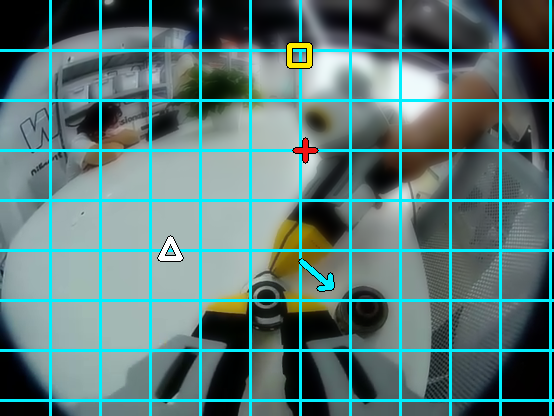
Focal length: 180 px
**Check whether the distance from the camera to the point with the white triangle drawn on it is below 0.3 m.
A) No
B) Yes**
B

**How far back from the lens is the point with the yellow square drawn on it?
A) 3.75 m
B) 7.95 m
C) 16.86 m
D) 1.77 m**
A

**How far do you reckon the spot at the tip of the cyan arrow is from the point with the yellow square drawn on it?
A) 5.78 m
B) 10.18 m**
A

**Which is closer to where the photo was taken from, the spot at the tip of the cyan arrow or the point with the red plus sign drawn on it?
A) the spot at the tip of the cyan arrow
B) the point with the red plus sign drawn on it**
A

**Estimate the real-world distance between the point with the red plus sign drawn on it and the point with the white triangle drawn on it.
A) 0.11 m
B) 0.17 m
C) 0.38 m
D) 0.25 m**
C

